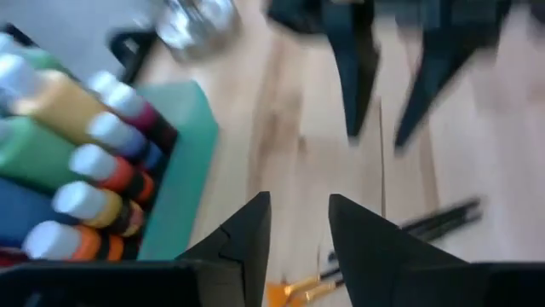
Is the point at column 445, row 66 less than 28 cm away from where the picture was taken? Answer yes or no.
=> Yes.
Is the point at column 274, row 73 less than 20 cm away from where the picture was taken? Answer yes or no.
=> No.
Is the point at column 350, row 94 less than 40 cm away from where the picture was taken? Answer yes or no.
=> Yes.
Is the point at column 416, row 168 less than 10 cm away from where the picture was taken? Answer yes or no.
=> No.
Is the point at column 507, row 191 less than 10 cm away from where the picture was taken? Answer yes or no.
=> No.
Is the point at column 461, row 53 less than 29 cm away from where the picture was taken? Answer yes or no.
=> Yes.
